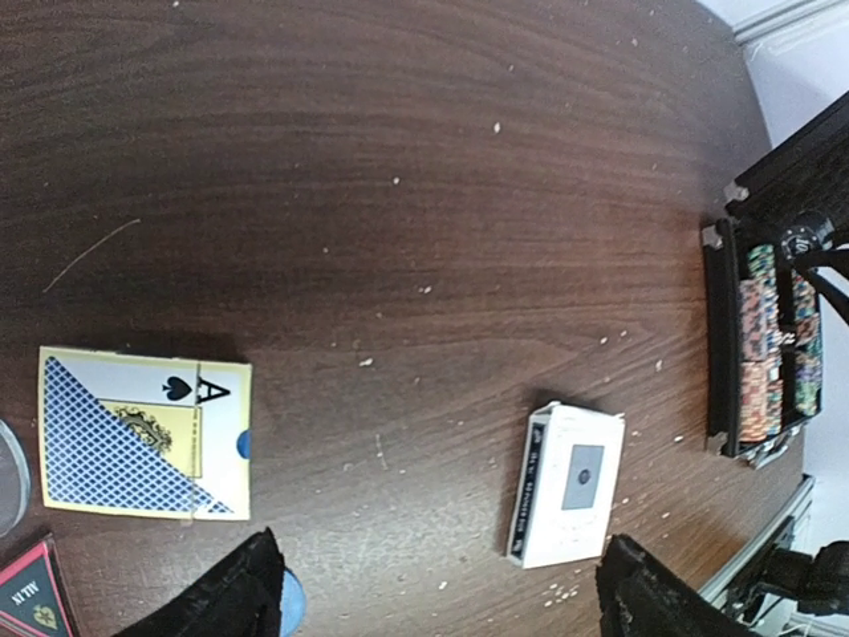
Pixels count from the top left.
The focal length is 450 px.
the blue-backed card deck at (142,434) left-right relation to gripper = left
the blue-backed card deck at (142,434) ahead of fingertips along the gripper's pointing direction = 51 millimeters
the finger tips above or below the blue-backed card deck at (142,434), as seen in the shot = below
